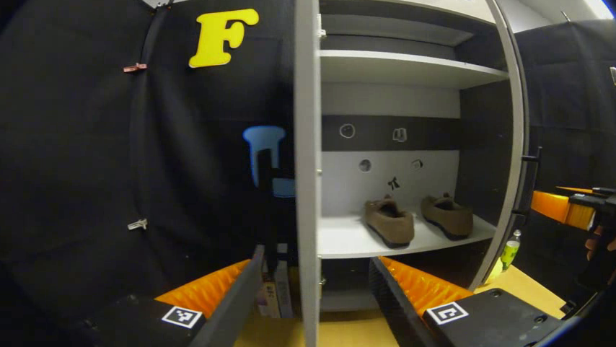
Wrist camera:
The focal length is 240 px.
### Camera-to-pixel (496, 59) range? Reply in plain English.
The depth is 37.8 cm.

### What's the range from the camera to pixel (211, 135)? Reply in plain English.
86.1 cm.

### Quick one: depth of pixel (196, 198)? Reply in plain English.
The depth is 87.5 cm.

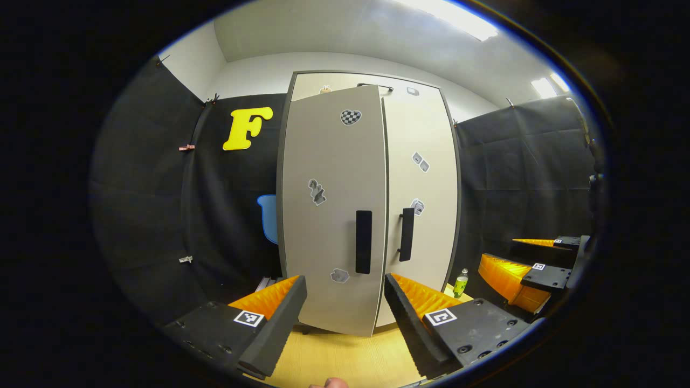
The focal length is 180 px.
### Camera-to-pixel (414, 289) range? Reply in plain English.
The depth is 10.4 cm.

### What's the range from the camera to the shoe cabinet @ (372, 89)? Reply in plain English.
31.2 cm.

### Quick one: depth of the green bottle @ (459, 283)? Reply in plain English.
The depth is 58.8 cm.

